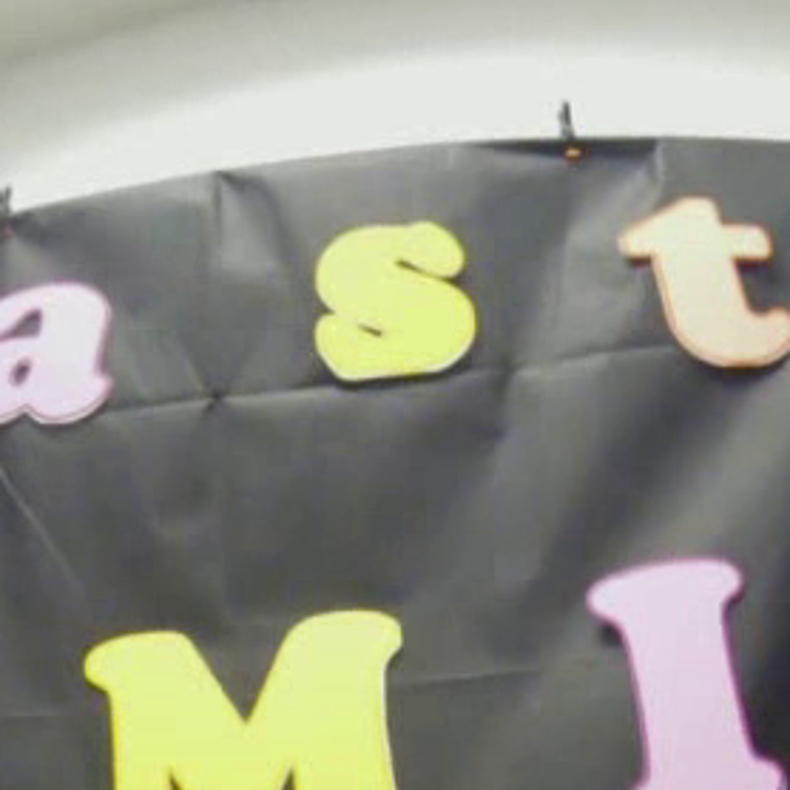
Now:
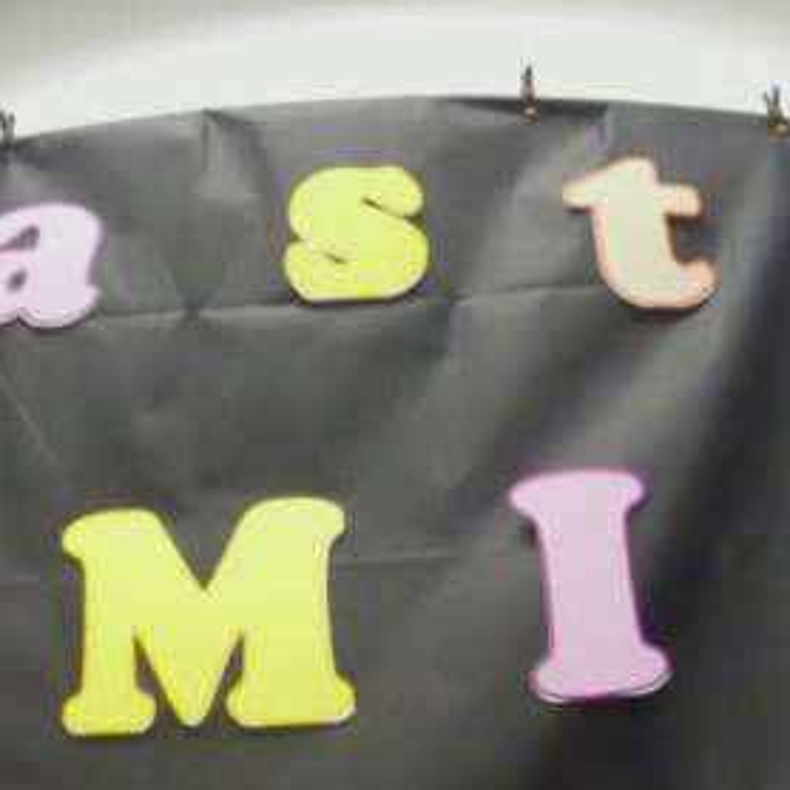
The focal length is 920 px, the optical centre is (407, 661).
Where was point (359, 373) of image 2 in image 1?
[408, 461]
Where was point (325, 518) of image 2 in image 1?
[379, 633]
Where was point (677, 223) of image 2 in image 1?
[747, 268]
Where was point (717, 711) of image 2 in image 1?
out of view
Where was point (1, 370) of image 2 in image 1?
[8, 475]
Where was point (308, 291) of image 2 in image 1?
[344, 369]
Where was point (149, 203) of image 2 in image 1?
[161, 278]
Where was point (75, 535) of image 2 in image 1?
[98, 661]
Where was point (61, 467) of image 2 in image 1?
[79, 583]
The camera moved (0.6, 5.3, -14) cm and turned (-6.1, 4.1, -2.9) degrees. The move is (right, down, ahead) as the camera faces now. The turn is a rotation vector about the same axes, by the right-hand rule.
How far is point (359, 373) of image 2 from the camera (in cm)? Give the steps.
In image 1: (408, 461)
Lens distortion: too large to triangulate
Estimated depth ≈ 110.8 cm
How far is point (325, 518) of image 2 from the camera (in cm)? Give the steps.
In image 1: (379, 633)
Lens distortion: too large to triangulate
Estimated depth ≈ 110.9 cm
